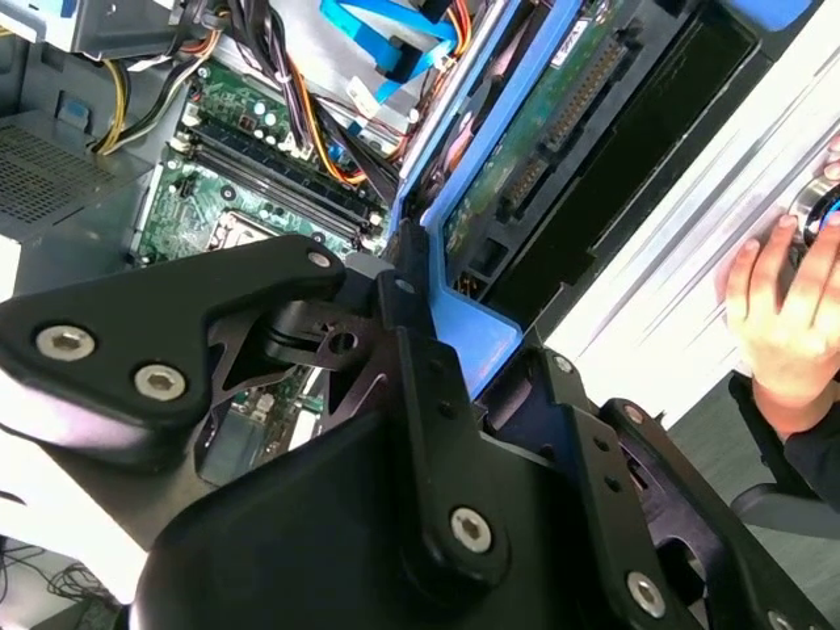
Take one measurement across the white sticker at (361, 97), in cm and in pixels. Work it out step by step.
Actual size ≈ 2.4 cm
Opposite edges: (350, 82), (375, 114)
Size in the image = √((375 − 350)² + (114 − 82)²) = 41 px
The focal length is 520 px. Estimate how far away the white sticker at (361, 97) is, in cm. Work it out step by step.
Distance = focal length × actual size / size in the image = 520 × 2.4 / 41 = 30.4 cm
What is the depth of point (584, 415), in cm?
10.3
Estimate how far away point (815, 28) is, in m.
0.35
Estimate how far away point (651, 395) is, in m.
0.51
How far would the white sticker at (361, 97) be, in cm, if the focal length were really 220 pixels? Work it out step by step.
Distance = focal length × actual size / size in the image = 220 × 2.4 / 41 = 12.9 cm
